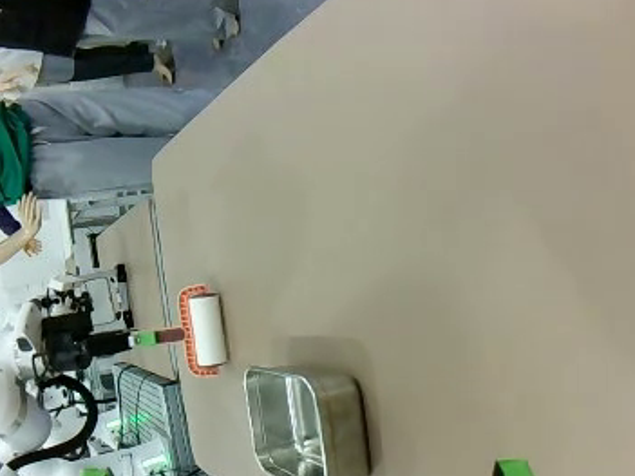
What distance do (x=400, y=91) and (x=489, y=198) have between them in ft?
0.43

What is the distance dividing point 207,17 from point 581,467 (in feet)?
9.59

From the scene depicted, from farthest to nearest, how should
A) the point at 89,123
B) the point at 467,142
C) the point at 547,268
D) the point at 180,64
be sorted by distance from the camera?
1. the point at 180,64
2. the point at 89,123
3. the point at 467,142
4. the point at 547,268

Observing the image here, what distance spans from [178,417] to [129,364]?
695 millimetres

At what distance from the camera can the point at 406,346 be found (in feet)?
1.80

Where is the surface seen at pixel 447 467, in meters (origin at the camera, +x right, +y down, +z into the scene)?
(0.107, 0.186, 0.507)

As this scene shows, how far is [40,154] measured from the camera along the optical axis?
1831 millimetres

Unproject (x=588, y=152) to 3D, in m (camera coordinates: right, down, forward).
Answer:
(0.161, -0.054, 0.368)

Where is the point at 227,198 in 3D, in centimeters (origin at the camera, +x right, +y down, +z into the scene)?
(-12.1, -5.5, 88.2)

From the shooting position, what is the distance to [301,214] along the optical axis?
0.70 metres

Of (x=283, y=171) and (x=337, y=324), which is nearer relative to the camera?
(x=337, y=324)

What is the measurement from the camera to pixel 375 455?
0.60m

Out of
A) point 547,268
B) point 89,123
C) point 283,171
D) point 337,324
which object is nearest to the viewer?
point 547,268

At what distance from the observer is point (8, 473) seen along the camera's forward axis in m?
0.92

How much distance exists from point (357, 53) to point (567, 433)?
1.201 feet

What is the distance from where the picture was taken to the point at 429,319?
1.703 ft

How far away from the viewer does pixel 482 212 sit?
1.499ft

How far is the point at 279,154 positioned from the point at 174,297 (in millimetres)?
525

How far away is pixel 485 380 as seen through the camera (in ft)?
1.52

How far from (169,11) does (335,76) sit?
252.6 centimetres

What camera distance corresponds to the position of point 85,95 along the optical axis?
6.331ft

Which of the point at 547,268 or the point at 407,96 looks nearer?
the point at 547,268

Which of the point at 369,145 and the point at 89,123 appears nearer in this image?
the point at 369,145
